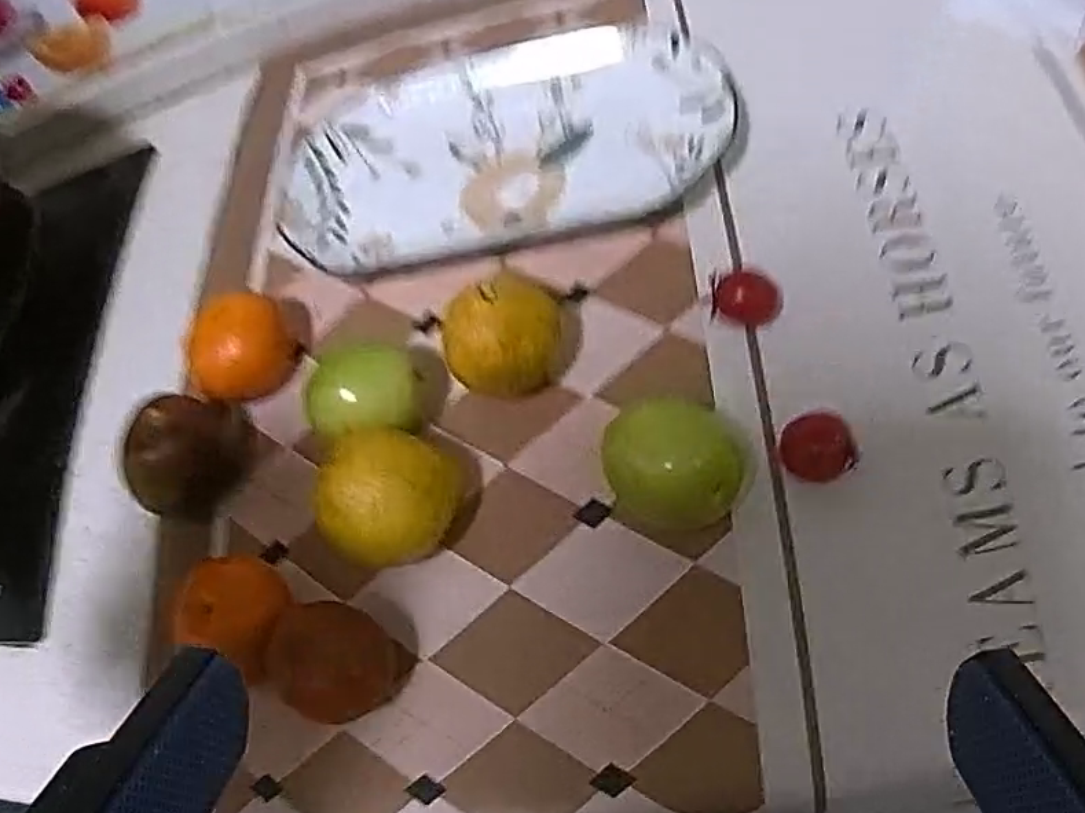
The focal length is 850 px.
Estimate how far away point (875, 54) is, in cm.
47.7
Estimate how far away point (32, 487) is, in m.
0.471
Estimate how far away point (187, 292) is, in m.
0.517
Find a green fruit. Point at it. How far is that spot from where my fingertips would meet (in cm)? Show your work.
Where the fingertips would meet: pixel (601, 648), depth ~ 12.9 cm
Green fruit: pixel (673, 461), depth ~ 34.0 cm
Ahead = object depth - fingertip depth = 34.0 - 12.9 = 21.1 cm
Right of the fingertips ~ 3.0 cm
Down from the fingertips ~ -1.7 cm
Distance = sqrt(ahead**2 + right**2 + down**2) = sqrt(21.1**2 + 3.0**2 + (-1.7)**2) = 21.4 cm
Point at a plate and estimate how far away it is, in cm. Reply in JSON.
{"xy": [543, 138], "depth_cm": 49.0}
